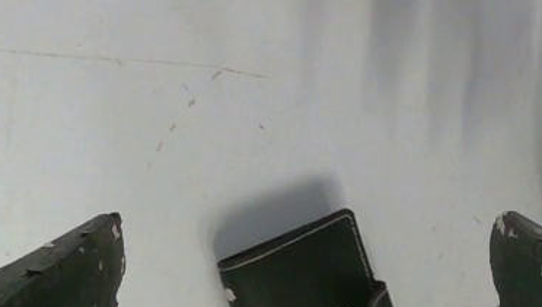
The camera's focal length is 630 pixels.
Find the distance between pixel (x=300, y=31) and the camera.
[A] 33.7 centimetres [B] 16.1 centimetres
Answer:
A
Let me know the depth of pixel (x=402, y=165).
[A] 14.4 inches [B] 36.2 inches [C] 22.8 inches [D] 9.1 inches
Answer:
A
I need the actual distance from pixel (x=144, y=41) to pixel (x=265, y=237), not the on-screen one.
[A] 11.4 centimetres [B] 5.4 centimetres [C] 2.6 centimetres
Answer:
A
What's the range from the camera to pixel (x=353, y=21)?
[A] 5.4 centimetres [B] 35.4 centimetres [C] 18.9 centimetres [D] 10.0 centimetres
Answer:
B
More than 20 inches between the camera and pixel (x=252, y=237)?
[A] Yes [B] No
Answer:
B
